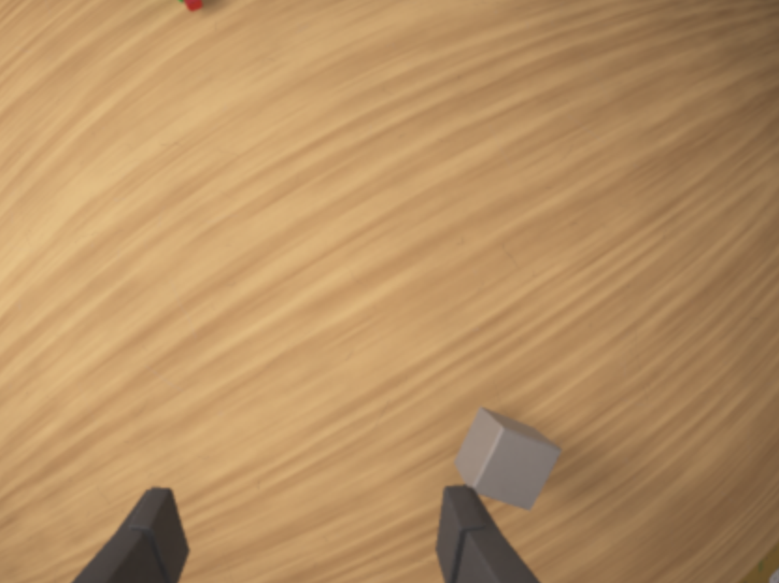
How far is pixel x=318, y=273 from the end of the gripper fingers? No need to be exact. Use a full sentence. The distance separating pixel x=318, y=273 from the fingertips is 104mm.
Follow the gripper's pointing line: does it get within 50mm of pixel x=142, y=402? nope
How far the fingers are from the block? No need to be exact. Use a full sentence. Measured at the fingertips, my distance to the block is 79mm.
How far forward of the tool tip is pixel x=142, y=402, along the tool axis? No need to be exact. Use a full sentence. Along the gripper's pointing direction, pixel x=142, y=402 lies ahead of the fingertips by 80mm.
